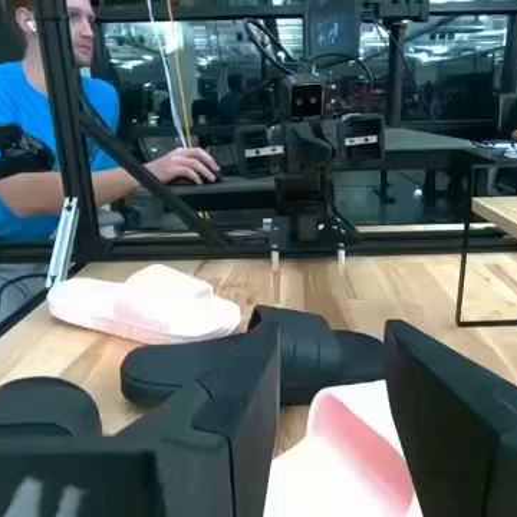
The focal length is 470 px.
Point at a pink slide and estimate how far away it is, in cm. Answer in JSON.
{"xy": [160, 309], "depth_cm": 48.6}
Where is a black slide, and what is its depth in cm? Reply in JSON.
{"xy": [329, 358], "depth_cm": 39.2}
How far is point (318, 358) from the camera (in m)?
0.39
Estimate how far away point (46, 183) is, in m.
0.84
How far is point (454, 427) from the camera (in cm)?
7.1
